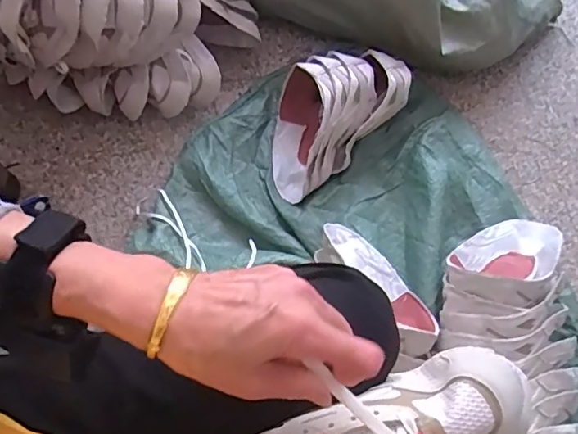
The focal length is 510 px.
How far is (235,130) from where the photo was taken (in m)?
0.954

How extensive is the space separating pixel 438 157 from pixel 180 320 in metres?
0.726

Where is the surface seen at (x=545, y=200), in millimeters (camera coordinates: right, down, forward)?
(484, -32, 963)

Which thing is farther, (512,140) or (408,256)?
(512,140)

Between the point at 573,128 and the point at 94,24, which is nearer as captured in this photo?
the point at 94,24

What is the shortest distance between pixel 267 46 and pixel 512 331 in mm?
745

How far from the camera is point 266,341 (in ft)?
0.938

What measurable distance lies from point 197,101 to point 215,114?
1.87 inches

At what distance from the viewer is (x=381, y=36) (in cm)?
98.6

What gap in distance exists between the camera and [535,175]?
3.232 ft

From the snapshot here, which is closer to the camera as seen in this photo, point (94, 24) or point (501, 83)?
point (94, 24)

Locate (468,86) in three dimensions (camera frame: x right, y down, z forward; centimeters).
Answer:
(37.8, -27.5, 107.4)

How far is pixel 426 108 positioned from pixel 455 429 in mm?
768

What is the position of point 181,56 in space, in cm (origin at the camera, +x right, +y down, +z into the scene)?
(-19.8, -29.6, 93.8)

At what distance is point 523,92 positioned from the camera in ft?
3.512

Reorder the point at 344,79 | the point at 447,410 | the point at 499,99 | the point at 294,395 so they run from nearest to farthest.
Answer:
the point at 294,395
the point at 447,410
the point at 344,79
the point at 499,99

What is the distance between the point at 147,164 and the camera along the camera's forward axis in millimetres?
953

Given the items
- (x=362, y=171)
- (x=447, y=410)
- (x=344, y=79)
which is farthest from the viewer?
(x=362, y=171)

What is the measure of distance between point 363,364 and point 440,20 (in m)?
0.777

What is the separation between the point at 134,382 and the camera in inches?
13.51

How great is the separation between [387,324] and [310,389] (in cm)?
12.5

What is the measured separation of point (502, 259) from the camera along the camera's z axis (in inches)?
33.84

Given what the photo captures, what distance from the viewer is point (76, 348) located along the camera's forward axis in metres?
0.319
